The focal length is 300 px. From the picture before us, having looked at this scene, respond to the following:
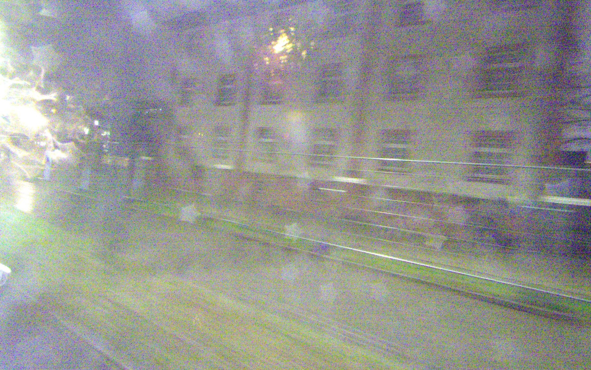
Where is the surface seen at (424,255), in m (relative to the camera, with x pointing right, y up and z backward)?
(2.98, -1.40, -7.13)

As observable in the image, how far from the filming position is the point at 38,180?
13.4 m

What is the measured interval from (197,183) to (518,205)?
58.5ft

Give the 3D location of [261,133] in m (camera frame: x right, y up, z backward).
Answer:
(-2.13, 3.44, -18.35)

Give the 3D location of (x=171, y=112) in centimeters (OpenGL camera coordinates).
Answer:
(-929, 577, -2249)

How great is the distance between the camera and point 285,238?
6.89 metres

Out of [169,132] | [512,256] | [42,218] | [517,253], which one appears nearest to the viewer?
[42,218]

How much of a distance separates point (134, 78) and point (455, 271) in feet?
18.6

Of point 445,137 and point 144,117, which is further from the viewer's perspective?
point 445,137

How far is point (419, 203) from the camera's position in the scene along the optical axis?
13443 millimetres

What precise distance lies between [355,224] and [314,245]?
5.97 metres

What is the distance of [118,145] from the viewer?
366 centimetres

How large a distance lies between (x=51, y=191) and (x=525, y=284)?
14.2 metres

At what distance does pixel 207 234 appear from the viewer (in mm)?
7182

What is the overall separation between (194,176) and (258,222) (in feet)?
44.4

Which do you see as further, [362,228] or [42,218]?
[362,228]

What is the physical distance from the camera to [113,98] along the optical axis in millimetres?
3570

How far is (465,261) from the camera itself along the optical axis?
704 centimetres

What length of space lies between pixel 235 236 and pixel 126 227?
2.41 meters

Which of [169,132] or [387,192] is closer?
[387,192]

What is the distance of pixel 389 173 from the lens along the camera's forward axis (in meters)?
14.2

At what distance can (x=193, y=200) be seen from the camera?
44.9 feet

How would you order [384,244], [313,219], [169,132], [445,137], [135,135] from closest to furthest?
[135,135]
[384,244]
[313,219]
[445,137]
[169,132]
